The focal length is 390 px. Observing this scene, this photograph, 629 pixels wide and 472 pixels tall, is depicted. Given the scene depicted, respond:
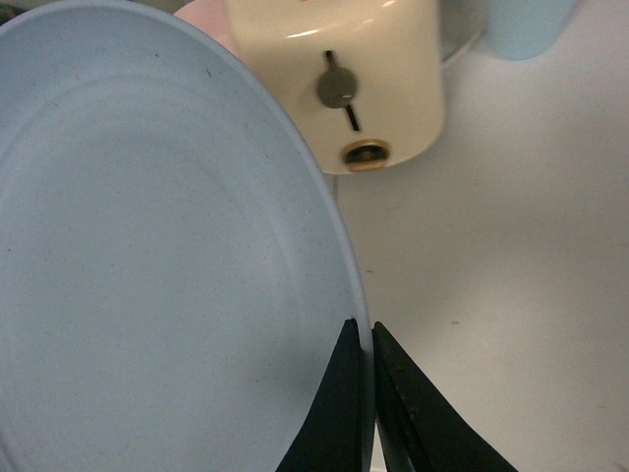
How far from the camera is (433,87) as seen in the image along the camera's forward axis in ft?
0.876

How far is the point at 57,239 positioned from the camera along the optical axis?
157mm

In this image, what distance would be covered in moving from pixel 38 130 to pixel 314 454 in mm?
167

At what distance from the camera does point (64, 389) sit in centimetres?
15.8

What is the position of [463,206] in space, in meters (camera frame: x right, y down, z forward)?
(0.118, -0.027, 0.310)

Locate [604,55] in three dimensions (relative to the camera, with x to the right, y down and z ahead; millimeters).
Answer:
(242, -154, 323)

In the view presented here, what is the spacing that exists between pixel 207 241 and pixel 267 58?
0.141 meters

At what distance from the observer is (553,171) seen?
30.3cm

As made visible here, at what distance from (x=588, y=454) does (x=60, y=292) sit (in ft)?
1.012

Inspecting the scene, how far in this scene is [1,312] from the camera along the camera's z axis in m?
0.168

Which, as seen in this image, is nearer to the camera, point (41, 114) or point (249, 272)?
point (249, 272)

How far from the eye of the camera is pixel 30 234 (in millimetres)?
162

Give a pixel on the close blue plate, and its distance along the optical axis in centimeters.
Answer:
(147, 247), 13.8 centimeters

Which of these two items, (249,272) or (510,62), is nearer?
(249,272)

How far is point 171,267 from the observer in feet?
0.439

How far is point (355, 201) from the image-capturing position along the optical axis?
33.6 centimetres

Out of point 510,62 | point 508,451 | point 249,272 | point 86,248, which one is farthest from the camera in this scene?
point 510,62

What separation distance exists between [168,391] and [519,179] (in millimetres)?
292
